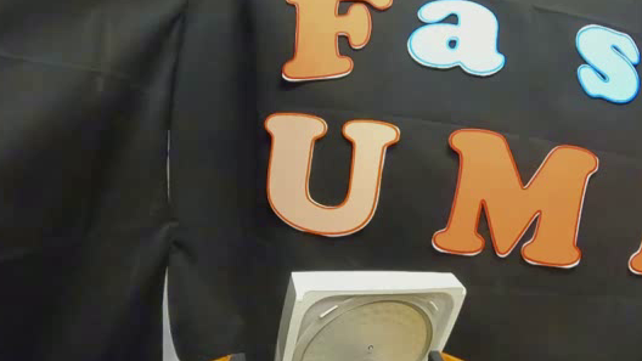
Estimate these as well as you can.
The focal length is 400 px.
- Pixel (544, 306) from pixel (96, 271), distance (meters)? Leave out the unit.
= 1.016
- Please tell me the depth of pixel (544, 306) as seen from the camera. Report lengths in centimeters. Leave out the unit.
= 74.8
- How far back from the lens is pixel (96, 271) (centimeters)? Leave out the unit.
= 73.0
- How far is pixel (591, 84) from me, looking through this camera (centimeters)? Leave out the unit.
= 74.5
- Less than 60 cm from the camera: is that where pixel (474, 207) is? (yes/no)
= No
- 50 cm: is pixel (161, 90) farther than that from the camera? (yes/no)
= Yes
